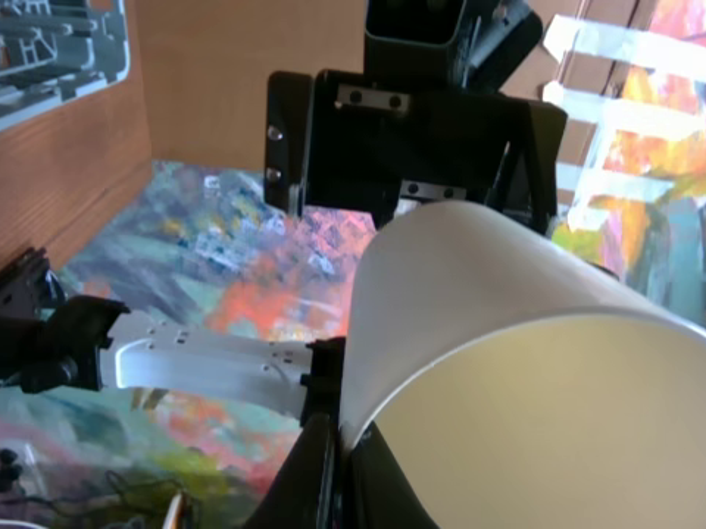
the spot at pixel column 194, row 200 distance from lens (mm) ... 972
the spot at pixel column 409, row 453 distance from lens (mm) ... 130
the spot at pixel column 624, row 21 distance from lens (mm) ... 814
